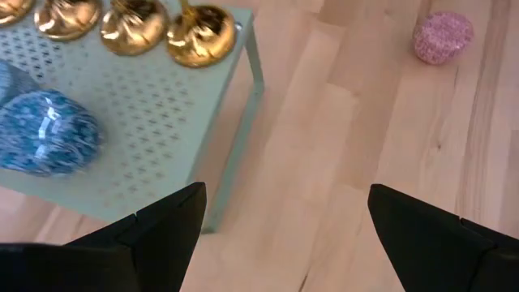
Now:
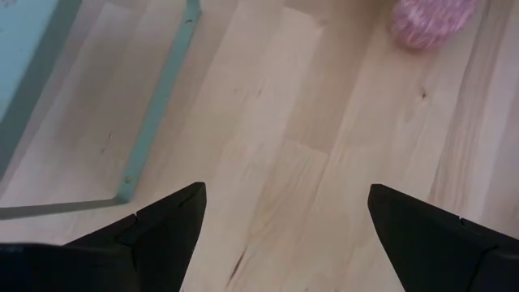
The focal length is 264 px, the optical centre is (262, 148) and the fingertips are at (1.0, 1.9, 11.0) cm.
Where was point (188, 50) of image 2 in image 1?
[256, 116]
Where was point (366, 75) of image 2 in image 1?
[393, 132]
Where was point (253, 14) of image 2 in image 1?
[303, 88]
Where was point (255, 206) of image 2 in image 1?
[315, 236]
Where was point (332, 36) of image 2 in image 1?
[364, 104]
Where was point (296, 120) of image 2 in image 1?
[342, 168]
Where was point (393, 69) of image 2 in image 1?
[413, 127]
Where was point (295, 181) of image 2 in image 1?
[345, 215]
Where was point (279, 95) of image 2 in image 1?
[327, 150]
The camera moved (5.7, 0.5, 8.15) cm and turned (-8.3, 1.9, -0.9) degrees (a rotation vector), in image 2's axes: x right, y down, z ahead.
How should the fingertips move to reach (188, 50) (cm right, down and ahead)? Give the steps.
Match in image 1: (256, 116)
Lens distortion: small
With the camera's turn undone = (256, 116) rotated by (8.3, -1.9, 0.9) degrees = (248, 76)
Parallax in x = 248 - 188 = 60 px
Pixels from centre = 248 - 262 = -14 px
Depth = (focal length · move right - pixels from centre · move ahead) / parallax = (264 · 5.7 - (-14) · 8.15) / 60 = (1504.8 - (-114.1)) / 60 = 1618.9 / 60 = 27.0 cm
Right of the camera = (x - centre x) · depth / focal length = (188 - 262) · 27.0 / 264 = -7.6 cm
Down from the camera = (y - centre y) · depth / focal length = (50 - 148) · 27.0 / 264 = -10.0 cm
From the fingertips = (right, down, depth) - fingertips = (-7.6, -10.0, 27.0) - (1.0, 1.9, 11.0) = (-8.6, -11.9, 16.0) cm
Between the fingers? no
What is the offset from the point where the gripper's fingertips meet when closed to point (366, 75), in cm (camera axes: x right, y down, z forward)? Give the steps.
Match in image 1: (393, 132)
Lens distortion: small
With the camera's turn undone = (393, 132) rotated by (8.3, -1.9, 0.9) degrees = (385, 96)
Parallax in y = 96 - 75 = 21 px
Pixels from centre = 96 - 148 = -52 px
Depth = (focal length · move down - pixels from centre · move ahead) / parallax = (264 · 0.5 - (-52) · 8.15) / 21 = (132 - (-423.8)) / 21 = 555.8 / 21 = 26.5 cm
Right of the camera ≈ 10.6 cm
Down from the camera ≈ -7.4 cm
From the fingertips = (right, down, depth) - fingertips = (10.6, -7.4, 26.5) - (1.0, 1.9, 11.0) = (9.6, -9.3, 15.5) cm
Between the fingers? no
